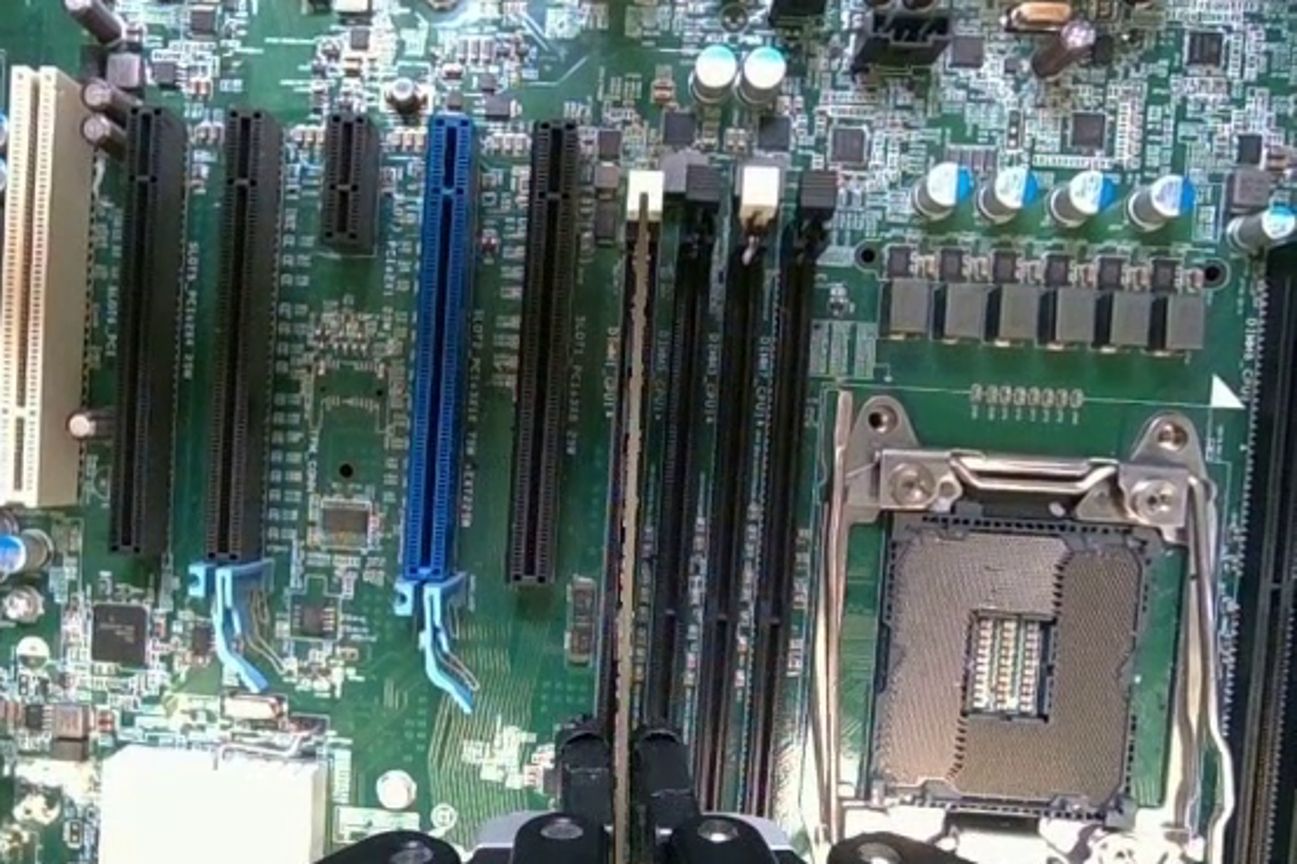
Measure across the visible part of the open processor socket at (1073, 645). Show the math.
True size ≈ 7.7 cm
Endpoints: (817, 631), (1215, 654)
Size in pixels = √((1215 - 817)² + (654 - 631)²) = 399 px
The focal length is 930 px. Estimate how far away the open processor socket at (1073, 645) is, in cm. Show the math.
Distance = focal length · true size / size in pixels = 930 · 7.7 / 399 = 17.9 cm
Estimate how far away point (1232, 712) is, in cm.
17.9
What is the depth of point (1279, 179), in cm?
17.7
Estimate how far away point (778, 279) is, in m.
0.182
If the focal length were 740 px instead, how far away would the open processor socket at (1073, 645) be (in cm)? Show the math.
Distance = focal length · true size / size in pixels = 740 · 7.7 / 399 = 14.3 cm
